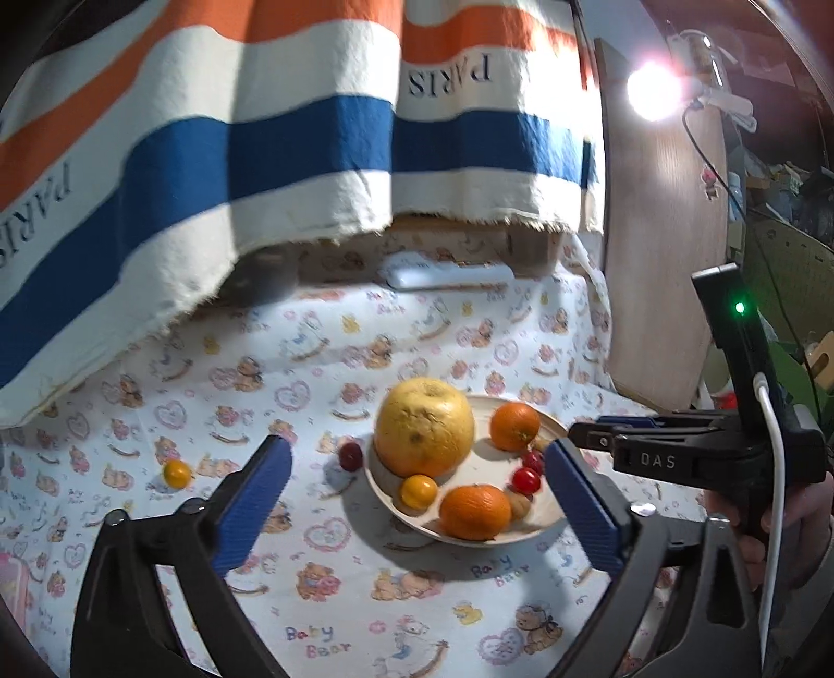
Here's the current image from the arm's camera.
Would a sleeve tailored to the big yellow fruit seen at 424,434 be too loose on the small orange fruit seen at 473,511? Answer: yes
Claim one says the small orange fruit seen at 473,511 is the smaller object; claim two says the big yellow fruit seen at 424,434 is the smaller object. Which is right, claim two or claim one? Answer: claim one
